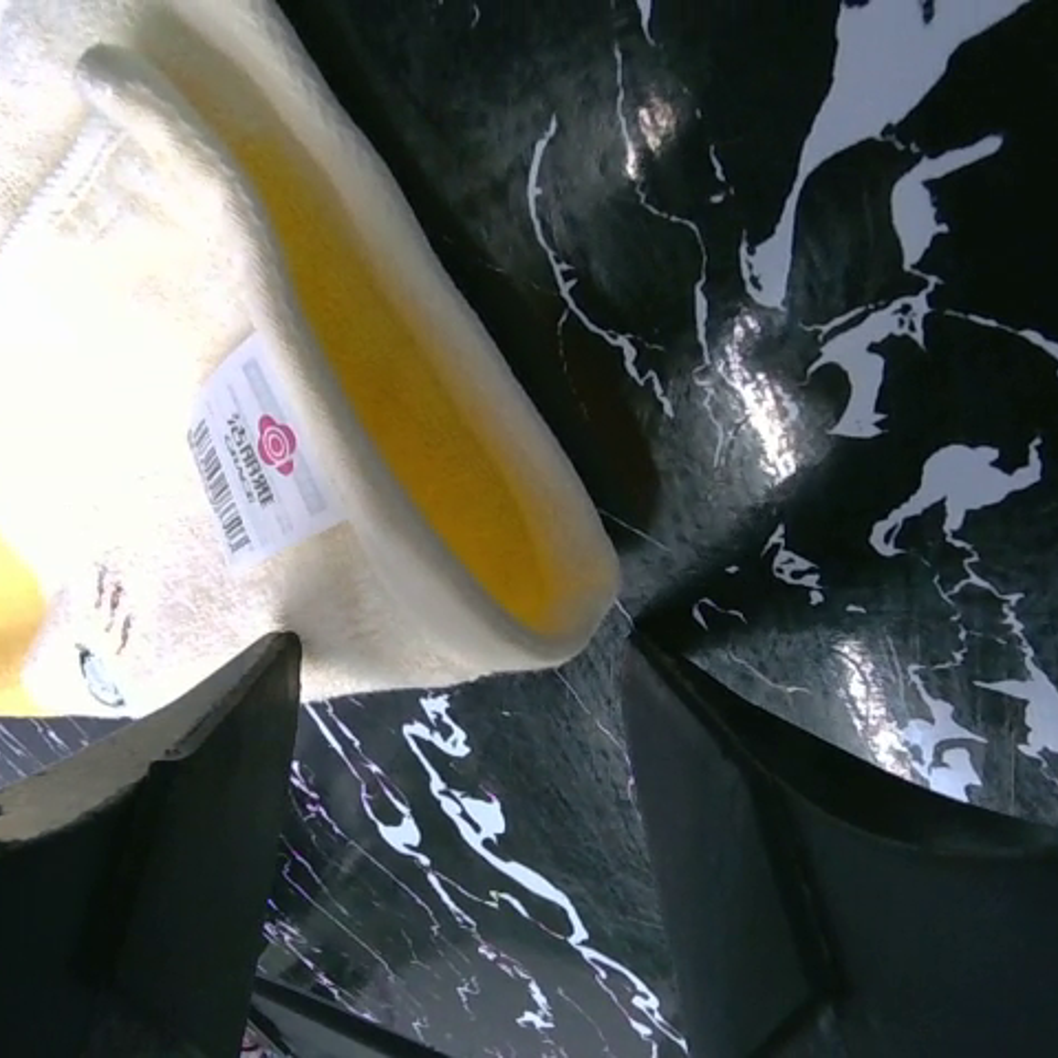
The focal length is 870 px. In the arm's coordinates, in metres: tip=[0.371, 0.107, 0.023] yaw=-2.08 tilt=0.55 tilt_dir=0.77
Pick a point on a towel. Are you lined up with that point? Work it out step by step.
Towel: pixel (139, 395)
Spot straight below the gripper: (459, 650)
Error right in the image ≈ -0.072 m
Error up in the image ≈ 0.028 m
Image right, in the arm's axes = (cos(yaw), sin(yaw)) = (cos(-2.08), sin(-2.08)) = (-0.487, -0.873)
Image up, in the arm's axes = (-sin(yaw), cos(yaw)) = (0.873, -0.487)
Move = error right × image right + error up × image up = -0.072 × (-0.487, -0.873) + 0.028 × (0.873, -0.487) = (0.060, 0.049) m
Goal = tip + move = (0.371, 0.107) + (0.060, 0.049) = (0.431, 0.156) m
Length of the move = √(0.060² + 0.049²) = 0.077 m
Lined up (within 0.02 m)? 0.077 ≥ 0.02, so no
